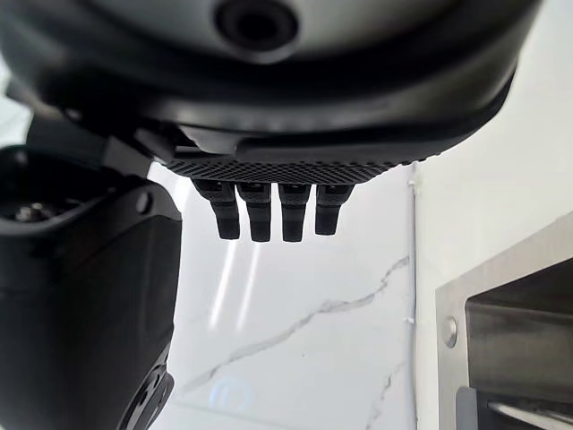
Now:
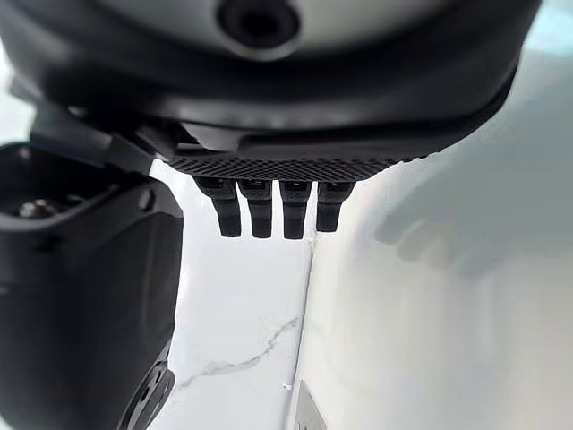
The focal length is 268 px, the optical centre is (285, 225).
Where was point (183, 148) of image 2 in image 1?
on the gripper
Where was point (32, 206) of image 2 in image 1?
on the gripper
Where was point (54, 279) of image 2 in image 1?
on the gripper
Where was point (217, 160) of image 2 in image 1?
on the gripper
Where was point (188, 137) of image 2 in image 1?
on the gripper
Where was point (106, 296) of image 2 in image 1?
on the gripper
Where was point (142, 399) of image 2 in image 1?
on the gripper
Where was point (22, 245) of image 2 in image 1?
on the gripper
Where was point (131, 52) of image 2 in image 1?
on the gripper
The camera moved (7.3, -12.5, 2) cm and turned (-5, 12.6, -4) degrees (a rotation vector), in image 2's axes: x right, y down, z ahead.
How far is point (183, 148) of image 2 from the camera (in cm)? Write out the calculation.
Same point in image 1: it moves with the camera, so can't triangulate
Depth by eye: about 6.9 cm
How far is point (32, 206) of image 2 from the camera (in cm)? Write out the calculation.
Same point in image 1: it moves with the camera, so can't triangulate
Depth by eye: about 4.5 cm
